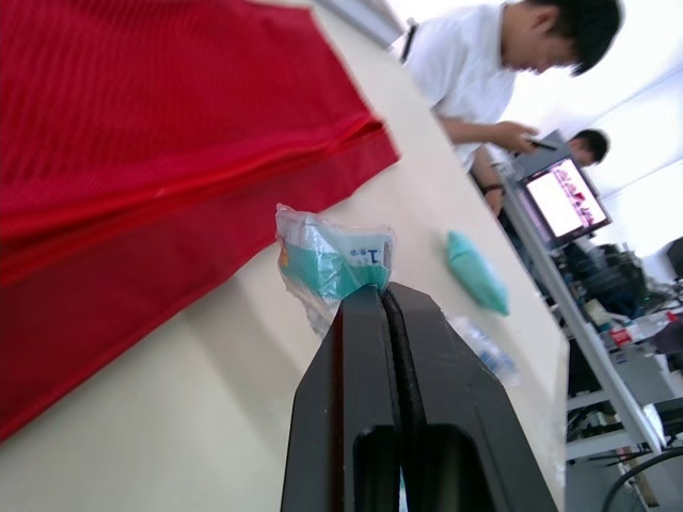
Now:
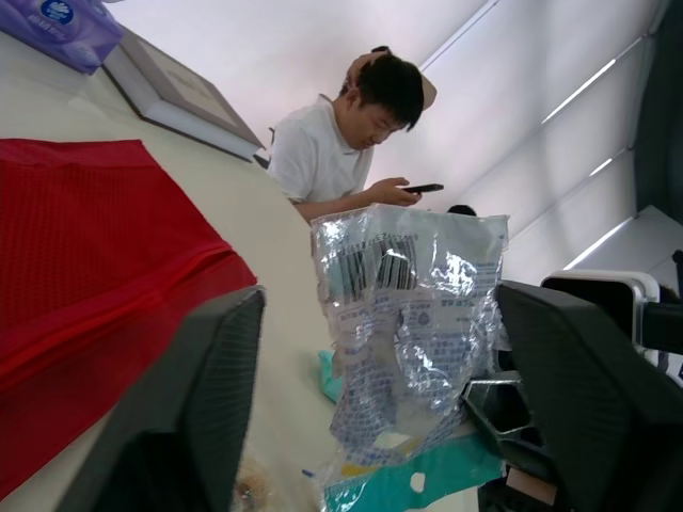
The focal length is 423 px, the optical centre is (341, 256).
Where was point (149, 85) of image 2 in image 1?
out of view
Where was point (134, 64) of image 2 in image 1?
out of view
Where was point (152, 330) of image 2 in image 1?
[331, 170]
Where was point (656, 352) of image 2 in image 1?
out of view
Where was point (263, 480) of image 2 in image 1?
hidden
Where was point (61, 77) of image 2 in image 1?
out of view
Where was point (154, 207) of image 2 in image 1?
[324, 72]
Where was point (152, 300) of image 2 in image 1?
[331, 146]
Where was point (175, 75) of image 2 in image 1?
out of view
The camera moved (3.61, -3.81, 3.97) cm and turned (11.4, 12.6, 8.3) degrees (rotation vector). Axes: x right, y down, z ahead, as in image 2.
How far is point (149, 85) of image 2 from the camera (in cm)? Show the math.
In image 1: out of view, so can't triangulate
Depth ≈ 48.3 cm
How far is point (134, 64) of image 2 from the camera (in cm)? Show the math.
In image 1: out of view, so can't triangulate
Depth ≈ 49.0 cm
